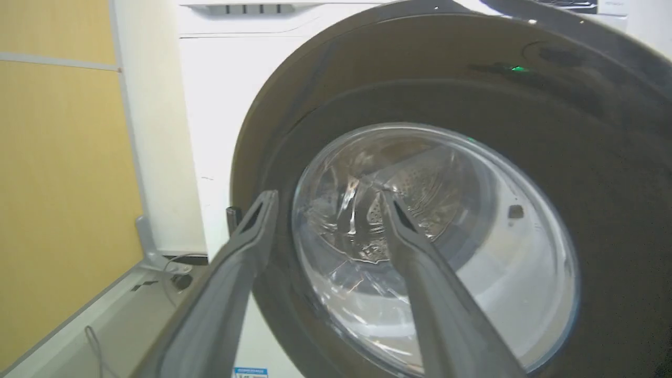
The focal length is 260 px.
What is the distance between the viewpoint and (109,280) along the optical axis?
0.825 metres

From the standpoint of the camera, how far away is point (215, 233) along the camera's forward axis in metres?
0.405

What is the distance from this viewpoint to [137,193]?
0.930m

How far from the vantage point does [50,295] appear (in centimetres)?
64.4

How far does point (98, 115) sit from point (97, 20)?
11.44 inches

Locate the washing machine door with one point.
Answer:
(483, 234)

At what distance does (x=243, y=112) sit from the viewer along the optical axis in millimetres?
350

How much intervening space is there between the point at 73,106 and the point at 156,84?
24.1cm

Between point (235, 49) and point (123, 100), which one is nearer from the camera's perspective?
point (235, 49)

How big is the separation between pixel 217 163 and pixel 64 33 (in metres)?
0.739

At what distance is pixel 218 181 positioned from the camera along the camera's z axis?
14.93 inches

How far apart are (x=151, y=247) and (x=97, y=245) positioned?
21.2 cm

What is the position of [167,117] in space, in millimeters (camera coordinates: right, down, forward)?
(-581, -229, 887)

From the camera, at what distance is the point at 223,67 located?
1.101 ft

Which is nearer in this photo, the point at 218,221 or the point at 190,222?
the point at 218,221

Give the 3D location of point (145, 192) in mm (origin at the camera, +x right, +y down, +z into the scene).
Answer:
(-718, 37, 966)

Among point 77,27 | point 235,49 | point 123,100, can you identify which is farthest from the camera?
point 123,100

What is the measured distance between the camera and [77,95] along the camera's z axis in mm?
706
